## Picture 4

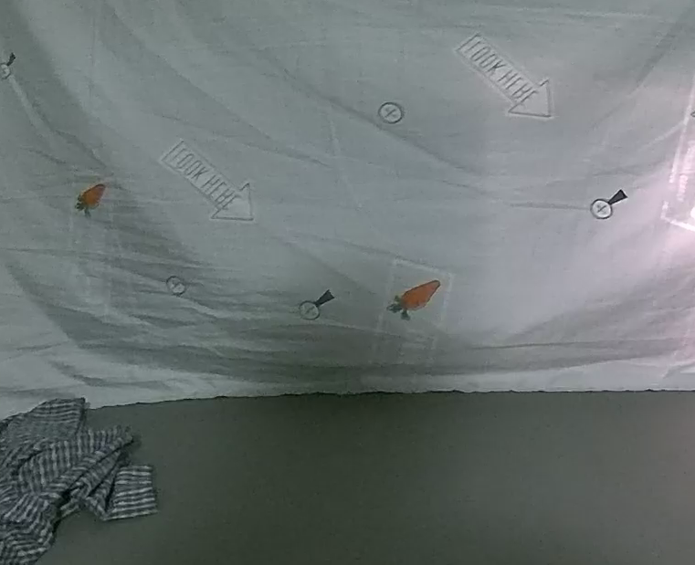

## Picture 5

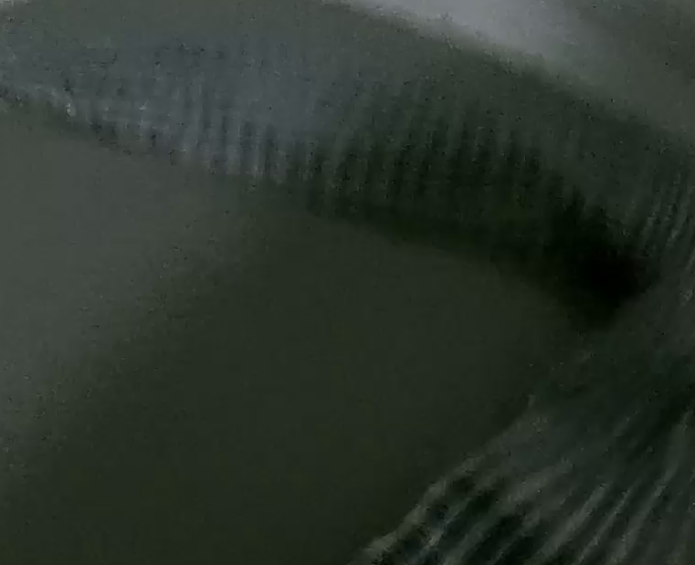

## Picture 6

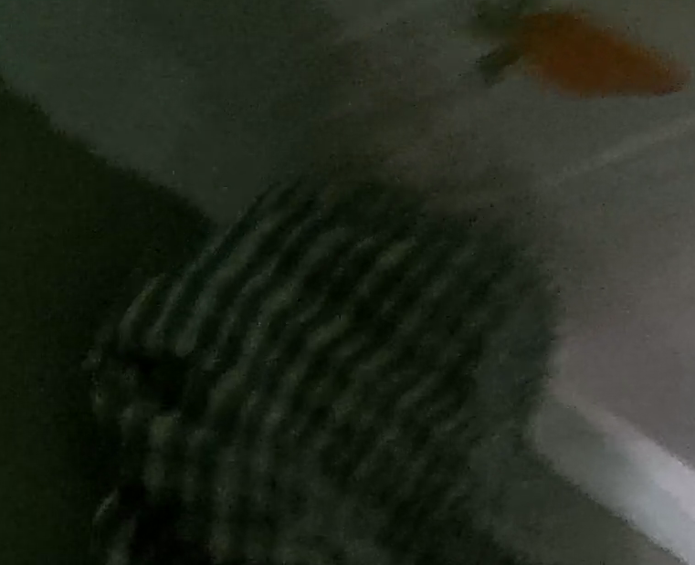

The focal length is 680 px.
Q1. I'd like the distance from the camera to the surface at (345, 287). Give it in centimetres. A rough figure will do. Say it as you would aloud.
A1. twenty centimetres

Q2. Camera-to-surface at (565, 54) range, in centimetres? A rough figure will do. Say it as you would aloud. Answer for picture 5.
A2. forty-eight centimetres

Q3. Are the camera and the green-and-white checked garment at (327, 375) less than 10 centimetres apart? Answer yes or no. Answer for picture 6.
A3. no

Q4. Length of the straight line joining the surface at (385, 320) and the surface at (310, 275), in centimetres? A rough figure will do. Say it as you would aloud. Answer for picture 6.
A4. three centimetres

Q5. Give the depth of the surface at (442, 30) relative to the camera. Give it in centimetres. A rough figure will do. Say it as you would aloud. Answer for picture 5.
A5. fifty-three centimetres

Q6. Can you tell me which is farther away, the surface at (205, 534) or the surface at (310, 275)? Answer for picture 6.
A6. the surface at (310, 275)

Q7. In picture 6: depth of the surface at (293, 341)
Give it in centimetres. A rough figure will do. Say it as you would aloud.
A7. nineteen centimetres

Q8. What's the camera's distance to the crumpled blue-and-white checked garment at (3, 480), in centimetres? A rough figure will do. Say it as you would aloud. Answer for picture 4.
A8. seventy-three centimetres

